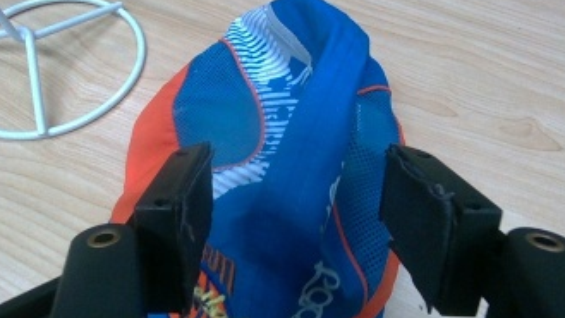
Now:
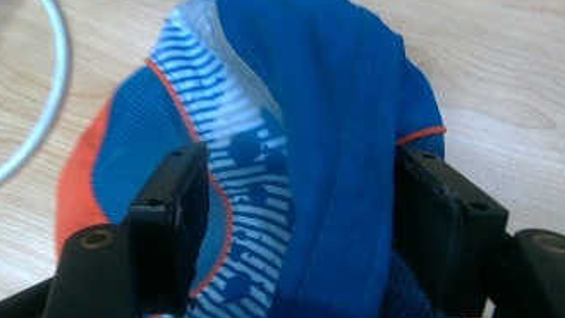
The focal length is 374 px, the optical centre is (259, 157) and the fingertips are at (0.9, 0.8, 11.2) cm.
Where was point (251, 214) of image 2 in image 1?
[278, 125]
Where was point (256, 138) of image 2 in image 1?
[284, 81]
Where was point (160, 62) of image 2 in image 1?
[230, 39]
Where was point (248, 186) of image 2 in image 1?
[277, 106]
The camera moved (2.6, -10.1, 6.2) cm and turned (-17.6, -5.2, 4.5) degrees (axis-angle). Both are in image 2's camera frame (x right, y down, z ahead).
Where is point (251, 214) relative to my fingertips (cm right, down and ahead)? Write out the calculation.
Match in image 1: (278, 125)
Lens distortion: small
With the camera's turn undone = (278, 125) rotated by (17.6, 5.2, -4.5) degrees = (308, -2)
Parallax in y = -2 - 214 = -216 px
Pixels from centre = -2 - 157 = -159 px
Depth = (focal length * move down - pixels from centre * move ahead) / parallax = (374 * (-10.1) - (-159) * 6.2) / (-216) = (-3777.4 - (-985.8)) / (-216) = -2791.6 / (-216) = 12.9 cm
Right of the camera = (x - centre x) * depth / focal length = (251 - 259) * 12.9 / 374 = -0.3 cm
Down from the camera = (y - centre y) * depth / focal length = (214 - 157) * 12.9 / 374 = 2.0 cm
From the fingertips = (right, down, depth) - fingertips = (-0.3, 2.0, 12.9) - (0.9, 0.8, 11.2) = (-1.2, 1.2, 1.7) cm
Between the fingers? maybe
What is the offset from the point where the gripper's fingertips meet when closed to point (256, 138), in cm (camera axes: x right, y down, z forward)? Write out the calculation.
Match in image 1: (284, 81)
Lens distortion: small
With the camera's turn undone = (284, 81) rotated by (17.6, 5.2, -4.5) degrees = (312, -56)
Parallax in y = -56 - 138 = -194 px
Pixels from centre = -56 - 157 = -213 px
Depth = (focal length * move down - pixels from centre * move ahead) / parallax = (374 * (-10.1) - (-213) * 6.2) / (-194) = (-3777.4 - (-1320.6)) / (-194) = -2456.8 / (-194) = 12.7 cm
Right of the camera = (x - centre x) * depth / focal length = (256 - 259) * 12.7 / 374 = -0.1 cm
Down from the camera = (y - centre y) * depth / focal length = (138 - 157) * 12.7 / 374 = -0.6 cm
From the fingertips = (right, down, depth) - fingertips = (-0.1, -0.6, 12.7) - (0.9, 0.8, 11.2) = (-1.0, -1.4, 1.5) cm
Between the fingers? no
